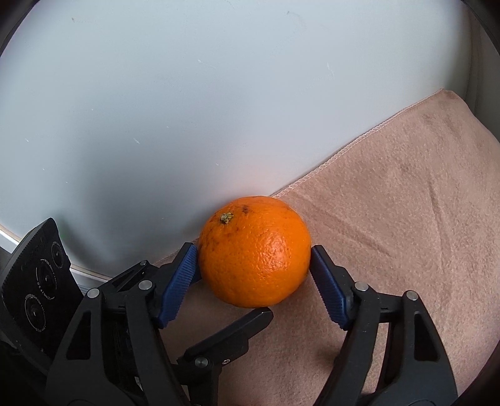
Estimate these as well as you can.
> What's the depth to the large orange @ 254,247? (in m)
About 0.092 metres.
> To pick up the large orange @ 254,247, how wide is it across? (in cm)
About 6.3 centimetres.
